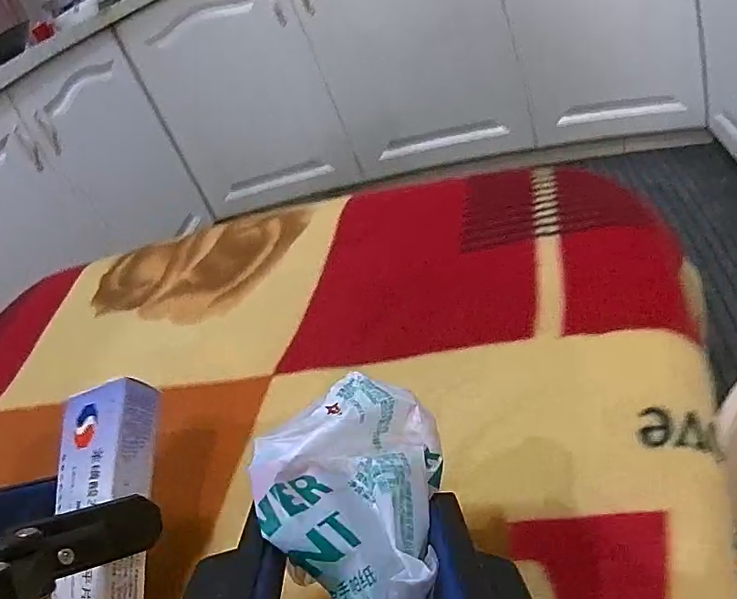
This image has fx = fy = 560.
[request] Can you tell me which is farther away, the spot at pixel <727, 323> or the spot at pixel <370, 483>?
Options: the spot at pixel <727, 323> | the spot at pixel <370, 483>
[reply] the spot at pixel <727, 323>
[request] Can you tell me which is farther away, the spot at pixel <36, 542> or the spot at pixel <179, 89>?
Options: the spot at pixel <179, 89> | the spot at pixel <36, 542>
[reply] the spot at pixel <179, 89>
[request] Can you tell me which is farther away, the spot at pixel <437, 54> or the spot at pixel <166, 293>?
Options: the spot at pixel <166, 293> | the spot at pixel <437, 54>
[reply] the spot at pixel <437, 54>
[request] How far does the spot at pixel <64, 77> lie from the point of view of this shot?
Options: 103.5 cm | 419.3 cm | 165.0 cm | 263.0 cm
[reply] 103.5 cm
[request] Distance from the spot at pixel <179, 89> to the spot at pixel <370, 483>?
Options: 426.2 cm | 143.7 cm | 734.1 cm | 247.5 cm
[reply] 143.7 cm
